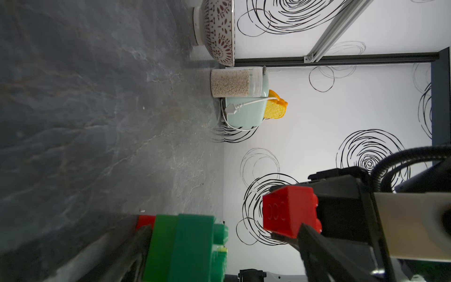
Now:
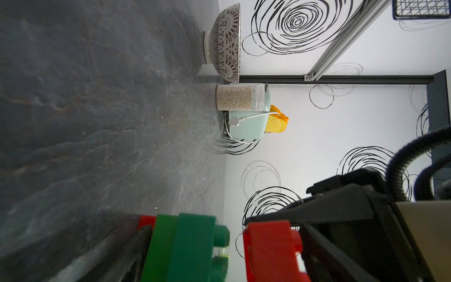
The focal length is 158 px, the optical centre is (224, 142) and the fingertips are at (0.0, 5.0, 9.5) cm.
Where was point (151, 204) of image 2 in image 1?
[136, 208]
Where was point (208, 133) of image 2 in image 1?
[203, 122]
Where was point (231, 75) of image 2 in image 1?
[225, 57]
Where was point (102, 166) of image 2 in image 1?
[57, 175]
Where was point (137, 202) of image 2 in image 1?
[116, 209]
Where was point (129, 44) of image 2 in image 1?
[85, 14]
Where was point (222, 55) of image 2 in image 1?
[214, 34]
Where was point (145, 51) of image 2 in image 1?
[113, 26]
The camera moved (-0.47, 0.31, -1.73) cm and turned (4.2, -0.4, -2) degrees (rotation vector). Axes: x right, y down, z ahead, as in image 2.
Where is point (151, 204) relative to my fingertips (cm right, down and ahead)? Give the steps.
In image 1: (136, 208)
Lens distortion: small
Corrected for the turn = (136, 208) rotated by (-4.2, 0.4, 2) degrees = (132, 219)
Shift in x = 132 - 151 = -19 px
Pixels from centre = 132 - 224 = -92 px
Depth = (focal length × move right - pixels from centre × move ahead) / shift = (158 × (-0.47) - (-92) × (-1.73)) / (-19) = (-74.26 - 159.16) / (-19) = -233.42 / (-19) = 12.3 cm
Right of the camera ≈ -5.6 cm
Down from the camera ≈ 4.5 cm
Offset = (right, down, depth) - fingertips = (-5.6, 4.5, 12.3) - (0.0, 5.0, 9.5) = (-5.6, -0.5, 2.8) cm
If I closed now, would that point be between the fingertips? no
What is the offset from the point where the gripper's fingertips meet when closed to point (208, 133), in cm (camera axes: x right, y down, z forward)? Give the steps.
In image 1: (203, 122)
Lens distortion: small
Corrected for the turn = (203, 122) rotated by (-4.2, 0.4, 2) degrees = (205, 133)
Shift in x = 205 - 208 = -3 px, too small to triangulate
Depth ≈ 32.9 cm
Right of the camera ≈ -3.3 cm
Down from the camera ≈ -1.7 cm
Offset = (right, down, depth) - fingertips = (-3.3, -1.7, 32.9) - (0.0, 5.0, 9.5) = (-3.3, -6.7, 23.4) cm
If I closed now, would that point be between the fingertips? no
